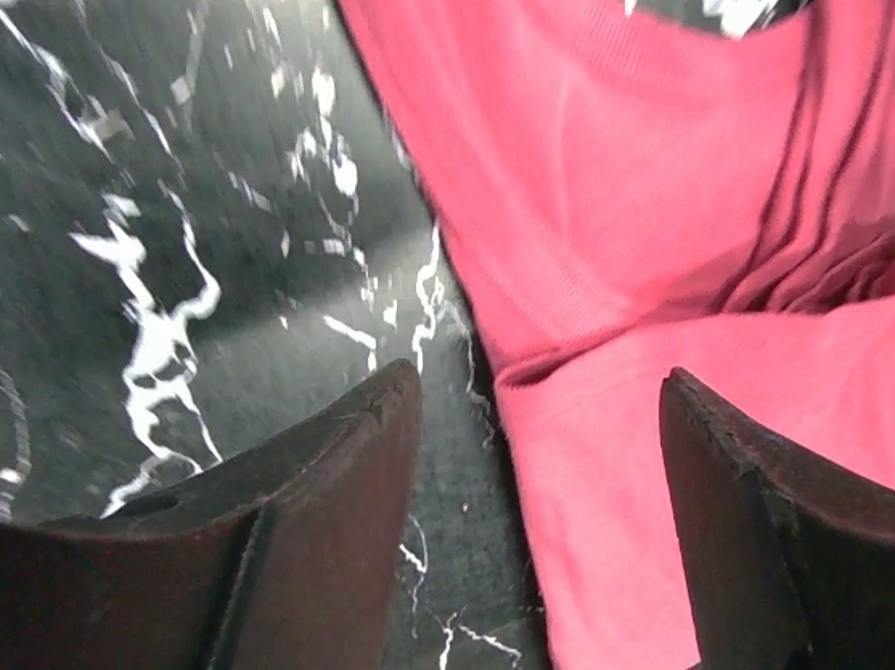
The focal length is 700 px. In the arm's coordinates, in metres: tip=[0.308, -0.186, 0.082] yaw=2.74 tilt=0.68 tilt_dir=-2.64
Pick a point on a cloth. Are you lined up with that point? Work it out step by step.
Cloth: pixel (667, 167)
Where the gripper would land, going straight down: (437, 278)
Offset right in the picture ~ 0.077 m
Offset up in the picture ~ 0.027 m
Picture right, in the arm's axes = (cos(yaw), sin(yaw)) = (cos(2.74), sin(2.74)) = (-0.920, 0.391)
Picture up, in the arm's axes = (-sin(yaw), cos(yaw)) = (-0.391, -0.920)
Move = offset right * picture right + offset up * picture up = 0.077 * (-0.920, 0.391) + 0.027 * (-0.391, -0.920) = (-0.081, 0.005) m
New position = tip + move = (0.308, -0.186) + (-0.081, 0.005) = (0.227, -0.181) m
Length of the move = sqrt((-0.081)**2 + 0.005**2) = 0.081 m
Lined up (within 0.02 m)? 0.081 >= 0.02, so no
